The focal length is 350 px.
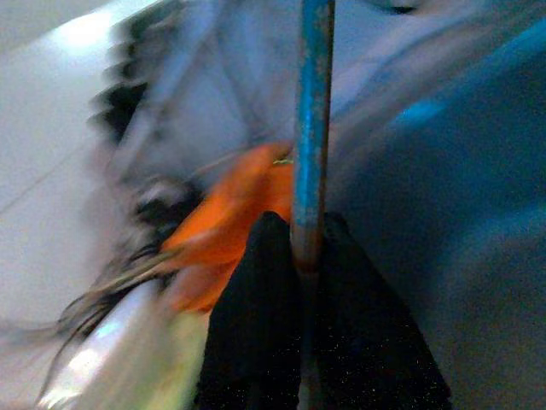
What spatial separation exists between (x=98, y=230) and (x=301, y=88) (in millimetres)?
879

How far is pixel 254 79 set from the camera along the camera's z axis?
1.570 feet

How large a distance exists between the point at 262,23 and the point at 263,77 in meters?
0.073

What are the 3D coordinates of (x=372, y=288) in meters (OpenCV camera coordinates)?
(0.019, 0.017, 0.065)

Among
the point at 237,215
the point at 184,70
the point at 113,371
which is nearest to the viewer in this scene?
the point at 113,371

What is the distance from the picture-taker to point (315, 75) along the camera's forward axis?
0.067 metres

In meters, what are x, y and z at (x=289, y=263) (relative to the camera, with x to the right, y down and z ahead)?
(0.003, 0.013, 0.071)

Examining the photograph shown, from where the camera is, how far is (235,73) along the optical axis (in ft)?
1.601

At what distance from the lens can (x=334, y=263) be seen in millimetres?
72

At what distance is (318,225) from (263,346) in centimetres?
2.7

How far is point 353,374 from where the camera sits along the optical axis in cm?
6.1

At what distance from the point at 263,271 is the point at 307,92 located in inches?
1.44

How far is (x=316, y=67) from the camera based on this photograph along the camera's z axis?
6.7cm

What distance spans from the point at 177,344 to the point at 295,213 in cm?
27.7

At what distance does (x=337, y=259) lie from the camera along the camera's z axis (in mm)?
72

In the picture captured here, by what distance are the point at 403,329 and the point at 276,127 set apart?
19.11 inches

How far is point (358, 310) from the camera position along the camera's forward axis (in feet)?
0.206

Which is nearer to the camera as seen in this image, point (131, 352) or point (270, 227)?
point (270, 227)

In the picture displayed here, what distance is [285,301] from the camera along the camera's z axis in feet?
0.211

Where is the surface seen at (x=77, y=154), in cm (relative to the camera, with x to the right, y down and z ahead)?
(-49.1, -11.6, 85.1)

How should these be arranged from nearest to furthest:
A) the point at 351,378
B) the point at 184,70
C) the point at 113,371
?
the point at 351,378 < the point at 113,371 < the point at 184,70

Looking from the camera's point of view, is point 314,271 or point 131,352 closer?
point 314,271
